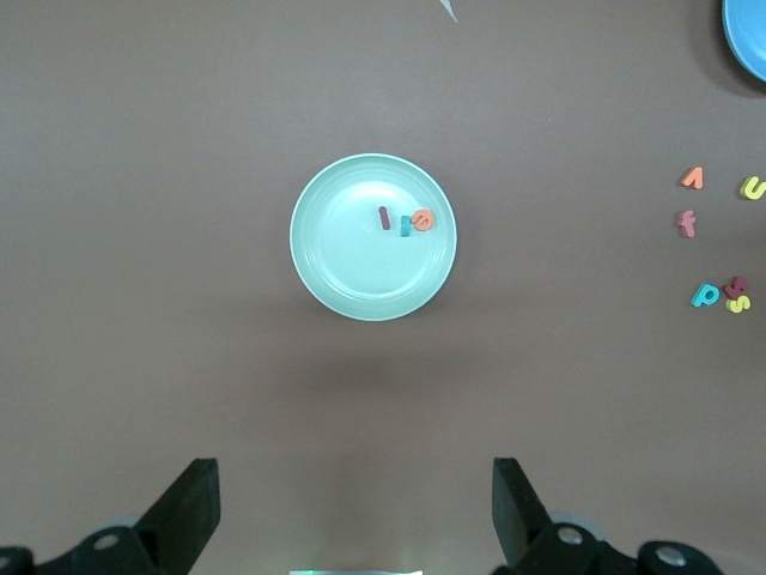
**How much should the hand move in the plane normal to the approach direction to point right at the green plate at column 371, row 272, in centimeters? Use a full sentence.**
The alignment correction needed for the green plate at column 371, row 272 in the end effector's frame is 0.9 centimeters left and 5.1 centimeters up.

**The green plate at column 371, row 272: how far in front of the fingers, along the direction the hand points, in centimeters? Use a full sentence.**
The approach depth from the fingertips to the green plate at column 371, row 272 is about 41.6 centimeters.

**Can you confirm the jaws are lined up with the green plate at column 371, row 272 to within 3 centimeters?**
No

